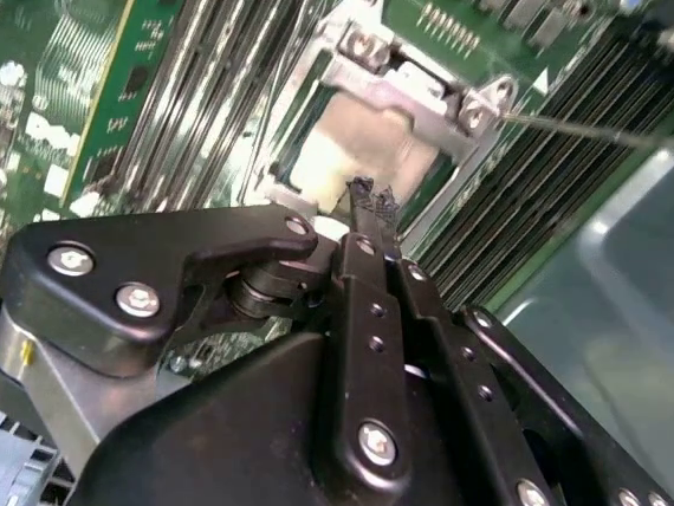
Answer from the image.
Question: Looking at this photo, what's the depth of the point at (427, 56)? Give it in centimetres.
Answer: 15.5 cm.

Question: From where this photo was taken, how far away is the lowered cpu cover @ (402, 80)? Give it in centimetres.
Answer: 15.5 cm.

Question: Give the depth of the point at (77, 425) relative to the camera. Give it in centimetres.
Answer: 6.3 cm.

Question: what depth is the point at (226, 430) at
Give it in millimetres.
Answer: 61 mm.

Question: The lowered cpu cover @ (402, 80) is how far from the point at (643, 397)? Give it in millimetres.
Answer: 122 mm.

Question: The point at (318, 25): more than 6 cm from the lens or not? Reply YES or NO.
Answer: YES.

